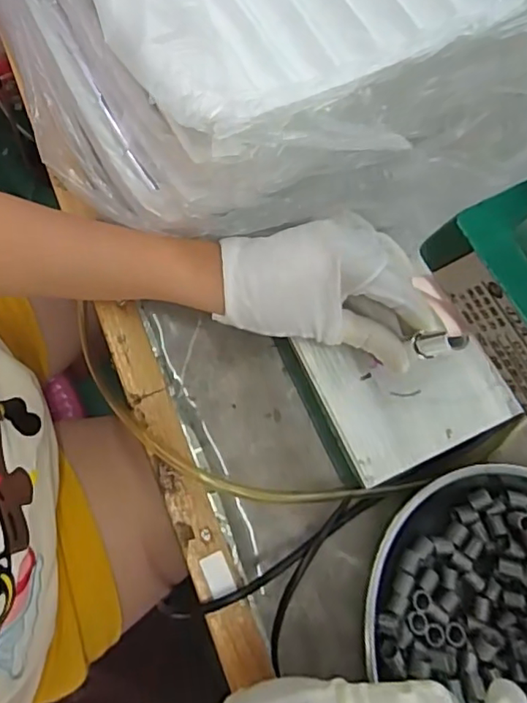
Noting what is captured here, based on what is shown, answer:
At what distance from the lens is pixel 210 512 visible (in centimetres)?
40.5

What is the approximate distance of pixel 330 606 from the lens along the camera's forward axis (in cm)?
43.4

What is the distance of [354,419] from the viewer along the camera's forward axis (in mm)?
404

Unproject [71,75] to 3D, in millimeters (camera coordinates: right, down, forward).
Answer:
(-144, -207, 357)

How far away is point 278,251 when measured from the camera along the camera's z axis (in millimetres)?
355

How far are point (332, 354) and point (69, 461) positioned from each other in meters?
0.266

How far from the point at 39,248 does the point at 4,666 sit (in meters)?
0.279

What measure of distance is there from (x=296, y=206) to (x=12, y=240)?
194 millimetres

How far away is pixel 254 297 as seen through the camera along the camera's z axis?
35.5 cm

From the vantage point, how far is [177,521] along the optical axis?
39.9cm

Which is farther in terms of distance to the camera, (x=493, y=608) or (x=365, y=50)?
(x=493, y=608)

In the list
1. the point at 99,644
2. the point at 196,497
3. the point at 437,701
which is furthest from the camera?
the point at 99,644

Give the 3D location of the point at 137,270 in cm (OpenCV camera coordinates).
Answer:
(-8.5, -5.6, 35.3)

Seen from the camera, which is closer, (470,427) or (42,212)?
(42,212)

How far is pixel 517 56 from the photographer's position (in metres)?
0.364

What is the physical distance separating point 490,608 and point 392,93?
1.080ft

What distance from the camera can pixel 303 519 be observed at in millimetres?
434

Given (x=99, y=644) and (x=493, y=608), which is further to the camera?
(x=99, y=644)

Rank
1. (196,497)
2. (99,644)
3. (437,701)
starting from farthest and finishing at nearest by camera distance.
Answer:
1. (99,644)
2. (196,497)
3. (437,701)

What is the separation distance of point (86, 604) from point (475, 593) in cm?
29.2

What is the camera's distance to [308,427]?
1.462ft

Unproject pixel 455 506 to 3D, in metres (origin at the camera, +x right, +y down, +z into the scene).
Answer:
(0.120, 0.090, 0.446)

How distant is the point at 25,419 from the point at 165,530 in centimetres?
14.4
